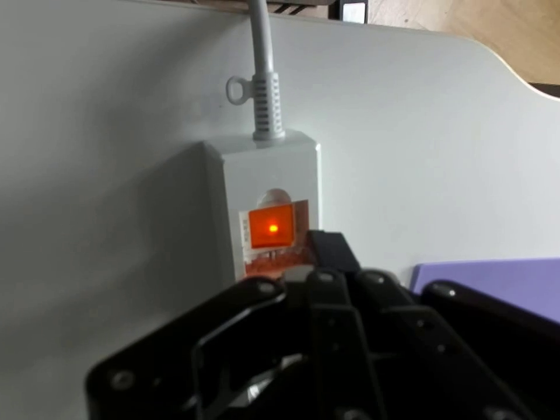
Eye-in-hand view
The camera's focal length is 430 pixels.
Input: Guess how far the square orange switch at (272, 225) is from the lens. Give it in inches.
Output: Approximately 8.1 in.
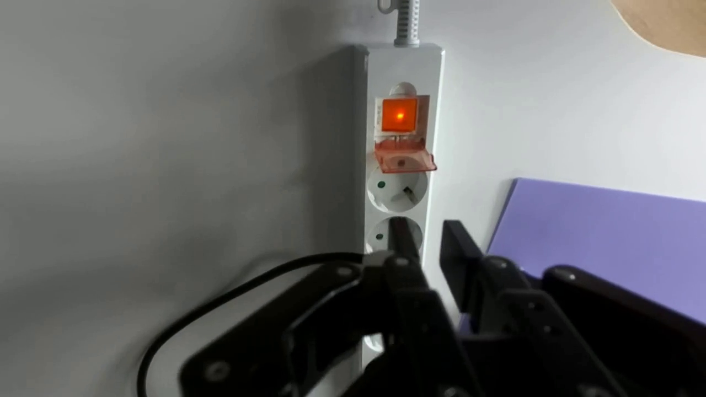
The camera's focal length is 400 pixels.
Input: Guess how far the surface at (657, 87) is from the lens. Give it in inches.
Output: Approximately 12.2 in.
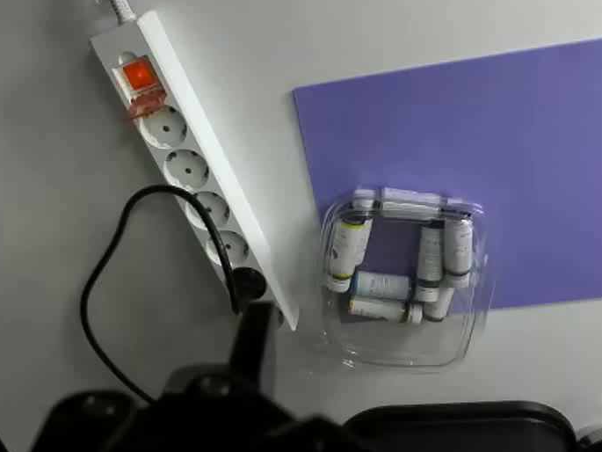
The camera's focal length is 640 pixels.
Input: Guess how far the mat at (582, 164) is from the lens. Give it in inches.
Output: Approximately 22.9 in.
